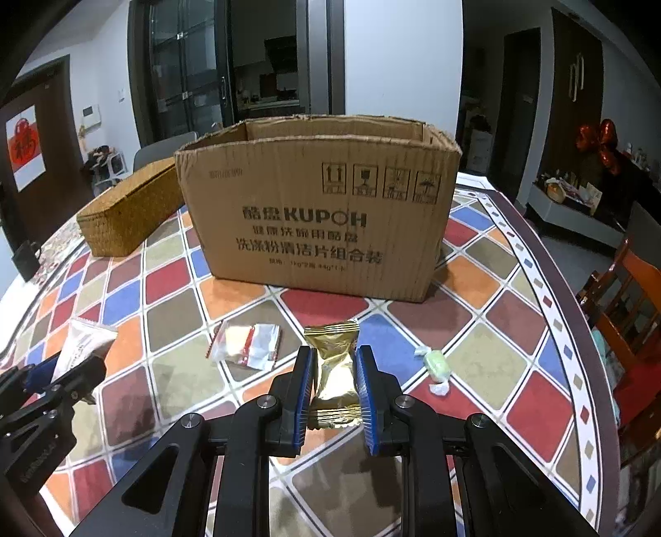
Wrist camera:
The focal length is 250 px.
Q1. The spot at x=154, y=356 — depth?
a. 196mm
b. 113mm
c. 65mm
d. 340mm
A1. a

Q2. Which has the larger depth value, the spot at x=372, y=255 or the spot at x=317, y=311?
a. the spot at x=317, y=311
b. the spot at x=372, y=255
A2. a

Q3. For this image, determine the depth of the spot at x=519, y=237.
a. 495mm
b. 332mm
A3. b

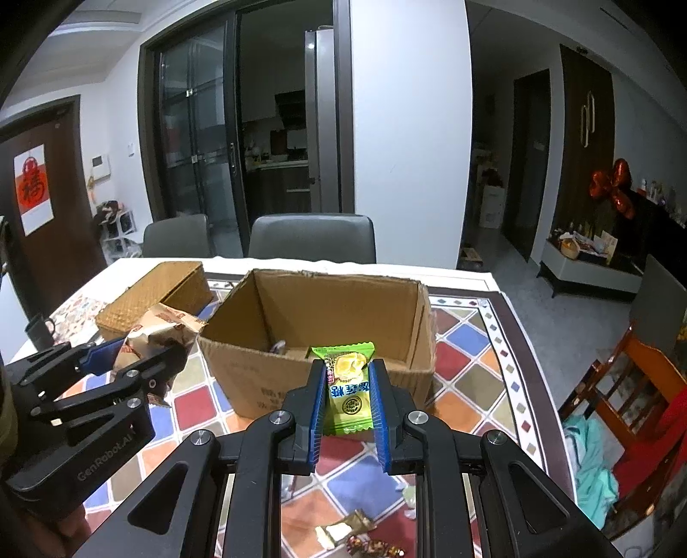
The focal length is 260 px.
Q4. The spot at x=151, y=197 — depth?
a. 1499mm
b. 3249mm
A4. a

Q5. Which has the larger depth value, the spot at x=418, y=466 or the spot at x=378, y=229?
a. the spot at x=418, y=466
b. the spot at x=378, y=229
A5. b

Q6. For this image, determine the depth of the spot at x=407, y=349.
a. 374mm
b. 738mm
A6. a

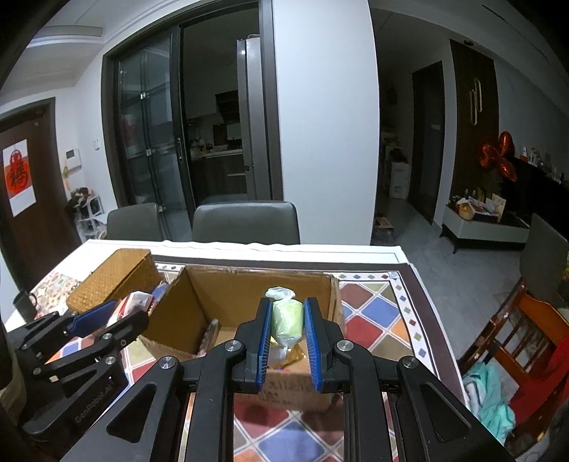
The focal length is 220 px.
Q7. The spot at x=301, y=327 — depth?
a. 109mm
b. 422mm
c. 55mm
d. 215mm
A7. a

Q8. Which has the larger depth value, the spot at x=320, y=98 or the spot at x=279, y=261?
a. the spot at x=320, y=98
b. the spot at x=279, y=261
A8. a

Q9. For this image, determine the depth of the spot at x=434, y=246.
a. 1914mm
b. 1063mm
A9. a

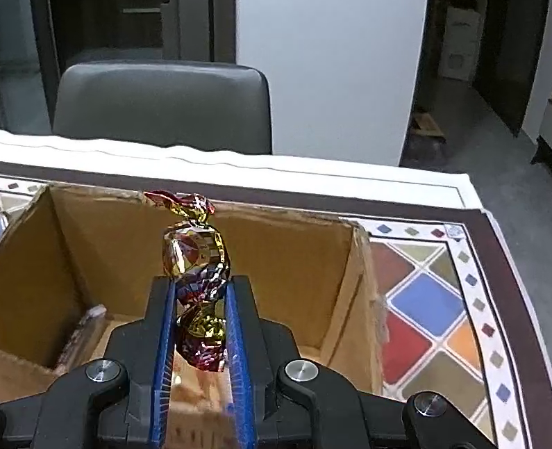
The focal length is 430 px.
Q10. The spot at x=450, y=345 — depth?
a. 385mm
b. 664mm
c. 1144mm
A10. a

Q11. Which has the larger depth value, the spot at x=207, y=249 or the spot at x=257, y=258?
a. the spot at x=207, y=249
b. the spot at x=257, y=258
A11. b

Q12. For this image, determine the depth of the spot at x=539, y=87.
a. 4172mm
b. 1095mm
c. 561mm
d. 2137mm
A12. d

